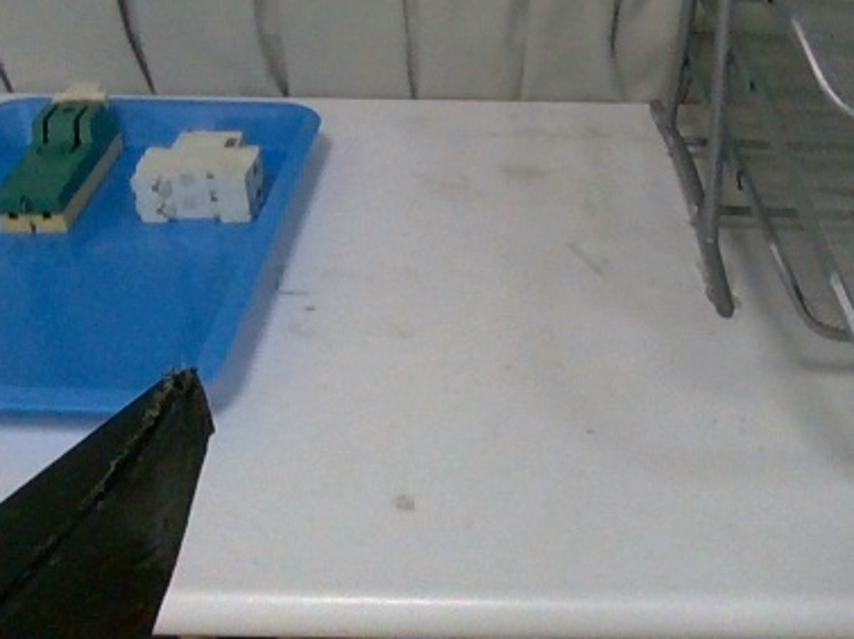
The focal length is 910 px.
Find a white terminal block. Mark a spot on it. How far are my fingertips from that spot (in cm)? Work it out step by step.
Where the fingertips would meet: at (556, 383), depth: about 10.2 cm
White terminal block: at (202, 177), depth: about 59.0 cm
Forward = object depth - fingertip depth = 59.0 - 10.2 = 48.8 cm
Right of the fingertips: about -18.8 cm
Down from the fingertips: about -3.1 cm
Straight-line distance = sqrt(forward^2 + right^2 + down^2) = sqrt(48.8^2 + (-18.8)^2 + (-3.1)^2) = 52.4 cm
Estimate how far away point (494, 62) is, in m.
0.753
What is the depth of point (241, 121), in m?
0.697
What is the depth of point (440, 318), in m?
0.526
